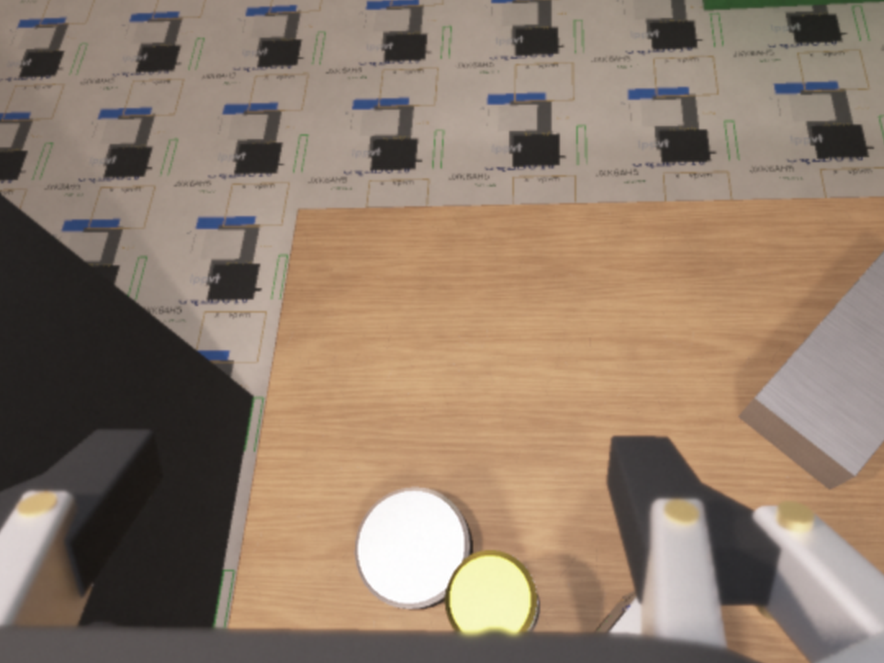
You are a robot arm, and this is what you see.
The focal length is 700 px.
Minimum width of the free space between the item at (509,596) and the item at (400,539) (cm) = 0.7
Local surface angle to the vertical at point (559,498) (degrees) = 90
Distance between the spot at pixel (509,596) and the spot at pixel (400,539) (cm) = 13.7
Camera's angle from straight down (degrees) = 25
